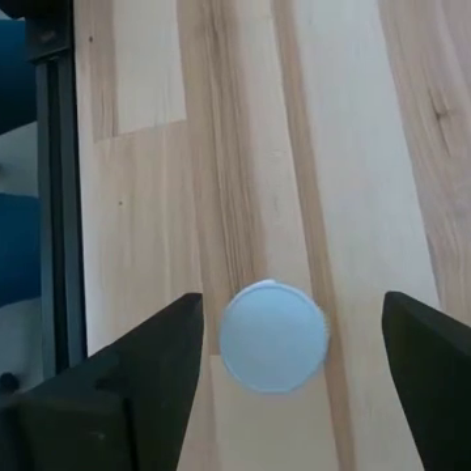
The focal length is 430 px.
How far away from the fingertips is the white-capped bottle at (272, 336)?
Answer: 1.3 cm
